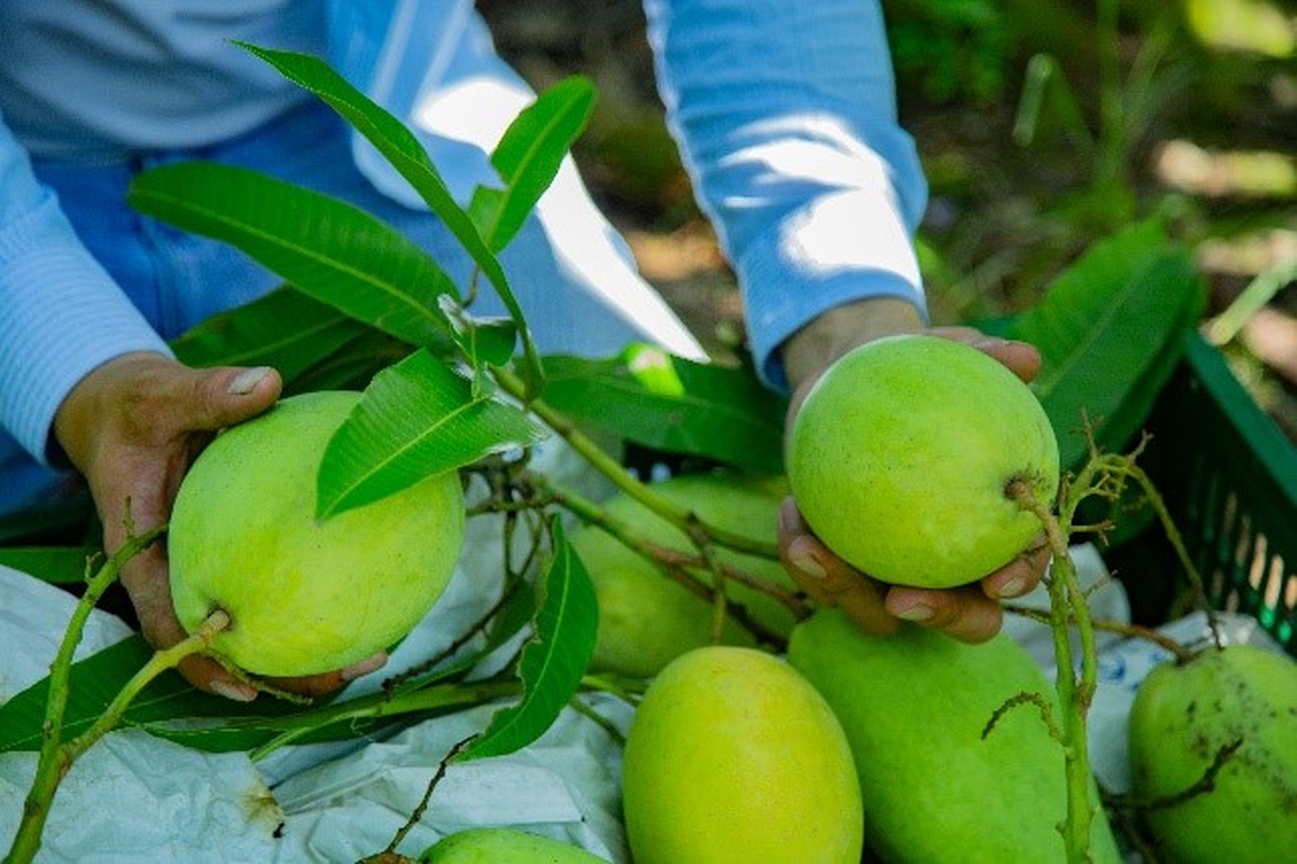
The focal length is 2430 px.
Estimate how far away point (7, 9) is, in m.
0.938
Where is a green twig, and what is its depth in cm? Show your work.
Location: (627, 478)
Edge pixels: (494, 371), (776, 558)
Span in the image = √((776 - 494)² + (558 - 371)²) = 338 px
Actual span ≈ 12.9 cm
Depth = focal length · actual span / span in the image = 2430 · 12.9 / 338 = 92.7 cm
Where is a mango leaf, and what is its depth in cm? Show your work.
Location: (409, 168)
Edge pixels: (244, 43), (538, 389)
Span in the image = √((538 - 244)² + (389 - 43)²) = 454 px
Actual span ≈ 14.5 cm
Depth = focal length · actual span / span in the image = 2430 · 14.5 / 454 = 77.6 cm
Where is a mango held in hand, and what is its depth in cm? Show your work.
Location: (301, 552)
Edge pixels: (174, 508), (444, 587)
Span in the image = √((444 - 174)² + (587 - 508)²) = 281 px
Actual span ≈ 8.5 cm
Depth = focal length · actual span / span in the image = 2430 · 8.5 / 281 = 73.5 cm
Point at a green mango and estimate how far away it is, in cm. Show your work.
Location: (665, 603)
Edge pixels: (591, 663), (784, 482)
Span in the image = √((784 - 591)² + (663 - 482)²) = 265 px
Actual span ≈ 10.4 cm
Depth = focal length · actual span / span in the image = 2430 · 10.4 / 265 = 95.4 cm
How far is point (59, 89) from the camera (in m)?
0.973
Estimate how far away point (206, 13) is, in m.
0.969
